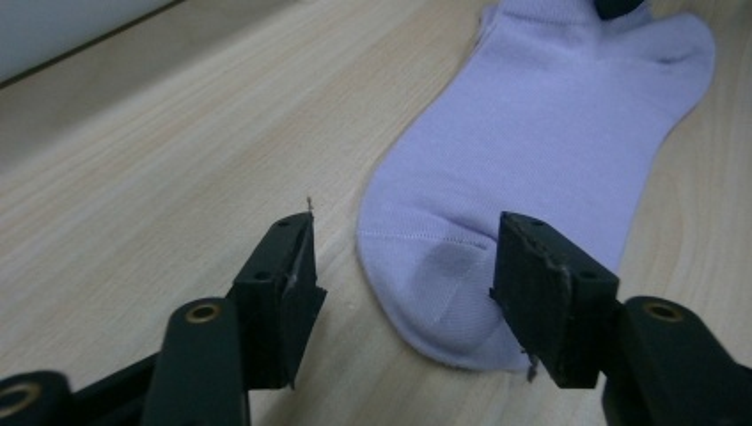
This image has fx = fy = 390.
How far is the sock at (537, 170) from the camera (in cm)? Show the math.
Actual span ~ 8.6 cm
Edge pixels: (436, 101), (627, 233)
Apparent span = sqrt((627 - 436)**2 + (233 - 101)**2) = 232 px
Distance = focal length * actual span / apparent span = 390 * 8.6 / 232 = 14.5 cm
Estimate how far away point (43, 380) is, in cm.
5.3
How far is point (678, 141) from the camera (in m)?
0.17
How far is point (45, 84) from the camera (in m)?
0.14
